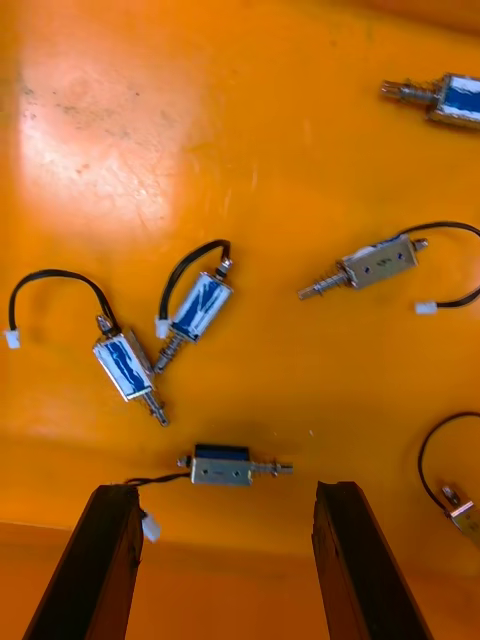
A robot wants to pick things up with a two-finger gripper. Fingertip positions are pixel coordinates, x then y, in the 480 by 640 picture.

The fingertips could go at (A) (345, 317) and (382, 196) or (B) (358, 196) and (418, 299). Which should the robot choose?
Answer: A

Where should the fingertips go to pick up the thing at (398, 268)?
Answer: [[335, 231], [361, 306]]

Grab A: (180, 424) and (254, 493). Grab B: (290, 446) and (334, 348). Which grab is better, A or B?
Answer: A

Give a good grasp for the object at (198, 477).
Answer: [[232, 490], [239, 427]]

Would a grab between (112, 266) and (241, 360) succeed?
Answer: Yes

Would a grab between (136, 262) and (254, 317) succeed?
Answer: Yes

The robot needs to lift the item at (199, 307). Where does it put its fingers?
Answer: [[81, 290], [220, 348]]

